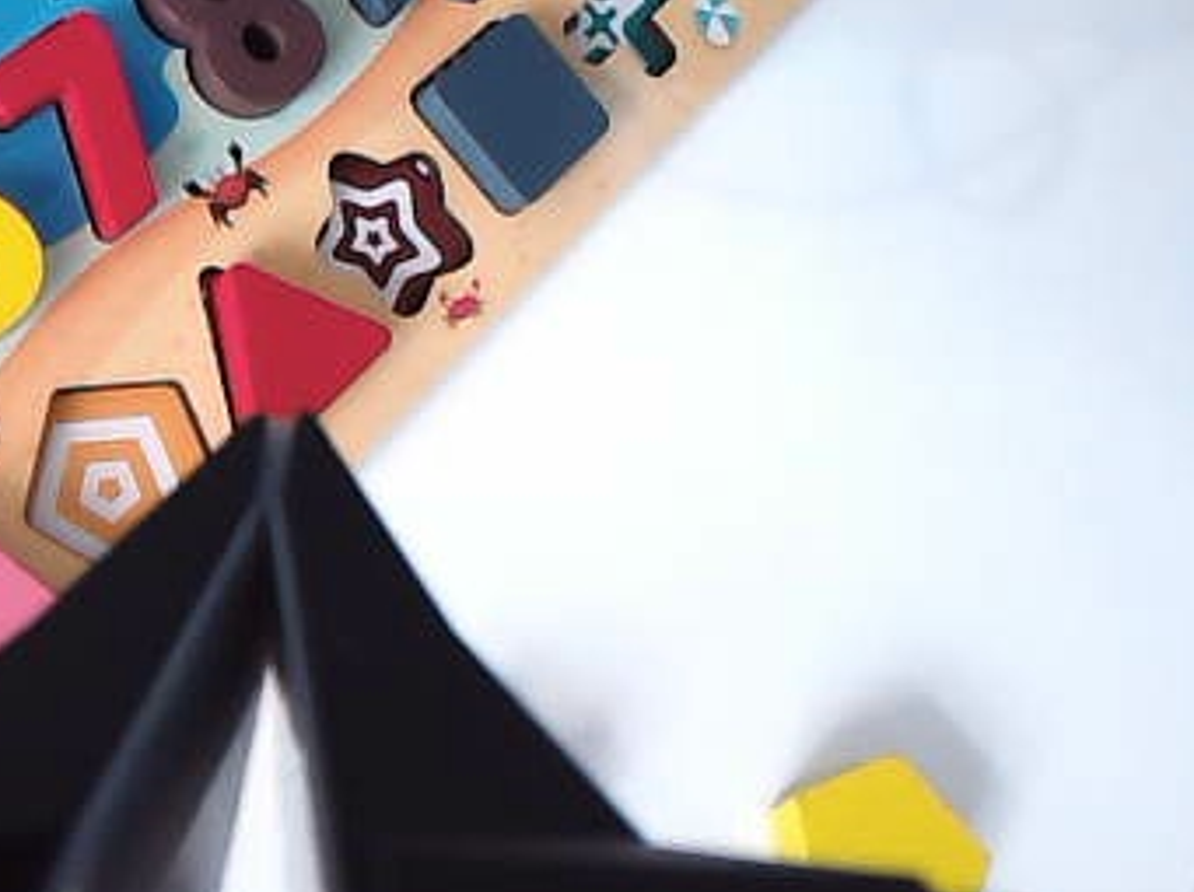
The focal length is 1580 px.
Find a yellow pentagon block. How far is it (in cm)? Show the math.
Position in the image: (877, 813)
Endpoints: (790, 796), (977, 840)
Apparent size = √((977 − 790)² + (840 − 796)²) = 192 px
Physical size ≈ 3.8 cm
Depth = focal length × physical size / apparent size = 1580 × 3.8 / 192 = 31.3 cm
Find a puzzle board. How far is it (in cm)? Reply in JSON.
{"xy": [92, 33], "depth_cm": 31.3}
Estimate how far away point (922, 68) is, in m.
0.403
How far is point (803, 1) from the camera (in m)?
0.400
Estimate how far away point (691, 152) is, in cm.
37.2
